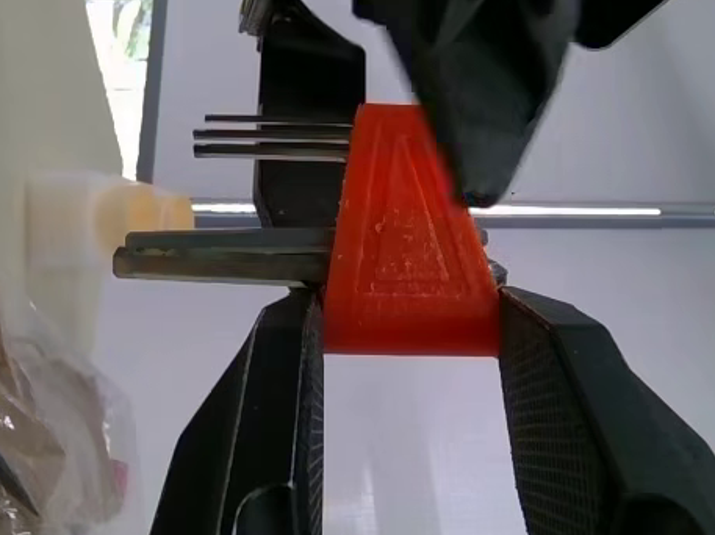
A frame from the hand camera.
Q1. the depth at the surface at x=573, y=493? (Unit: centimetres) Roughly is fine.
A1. 7

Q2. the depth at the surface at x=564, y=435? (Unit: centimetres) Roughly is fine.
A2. 7

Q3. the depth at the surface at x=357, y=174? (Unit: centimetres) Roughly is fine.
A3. 10

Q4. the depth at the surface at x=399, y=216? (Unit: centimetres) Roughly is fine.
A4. 10

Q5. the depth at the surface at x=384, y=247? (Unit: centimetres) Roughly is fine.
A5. 10

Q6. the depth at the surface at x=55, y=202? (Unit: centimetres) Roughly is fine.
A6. 47

